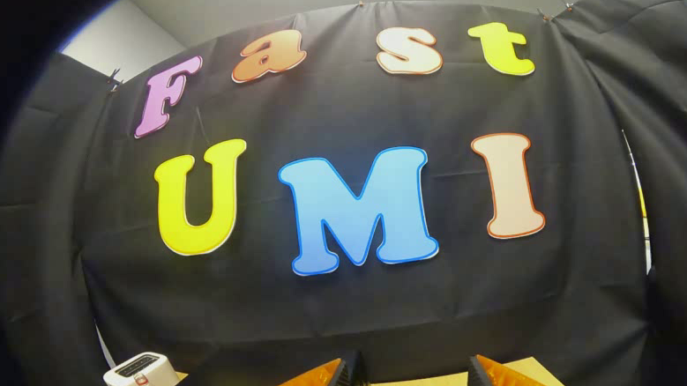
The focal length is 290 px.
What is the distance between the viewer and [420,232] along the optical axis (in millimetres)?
600

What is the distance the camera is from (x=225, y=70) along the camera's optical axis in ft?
2.517

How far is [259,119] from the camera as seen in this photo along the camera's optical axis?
0.704 meters

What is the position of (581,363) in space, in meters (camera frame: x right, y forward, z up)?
(0.613, 0.400, -0.488)

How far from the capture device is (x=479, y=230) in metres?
0.582

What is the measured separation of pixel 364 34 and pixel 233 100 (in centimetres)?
43.8

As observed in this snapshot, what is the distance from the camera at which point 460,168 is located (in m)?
0.620

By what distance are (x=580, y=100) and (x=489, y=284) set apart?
682mm

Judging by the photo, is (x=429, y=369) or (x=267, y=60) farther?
(x=267, y=60)

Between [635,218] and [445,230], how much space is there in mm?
579

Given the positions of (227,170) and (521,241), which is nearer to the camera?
(521,241)

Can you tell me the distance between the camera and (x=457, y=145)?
0.633 metres

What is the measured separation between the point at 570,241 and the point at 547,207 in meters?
0.120

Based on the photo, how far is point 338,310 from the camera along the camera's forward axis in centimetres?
58.4

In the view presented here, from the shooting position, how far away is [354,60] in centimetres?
72.0

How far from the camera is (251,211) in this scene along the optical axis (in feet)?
2.147

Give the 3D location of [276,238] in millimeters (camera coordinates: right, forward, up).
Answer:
(-158, 635, -113)

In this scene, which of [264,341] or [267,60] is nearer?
[264,341]

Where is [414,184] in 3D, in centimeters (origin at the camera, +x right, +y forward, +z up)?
(15.8, 62.5, 2.4)

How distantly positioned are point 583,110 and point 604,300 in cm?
62.6

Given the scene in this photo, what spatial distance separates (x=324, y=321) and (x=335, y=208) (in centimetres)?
29.5
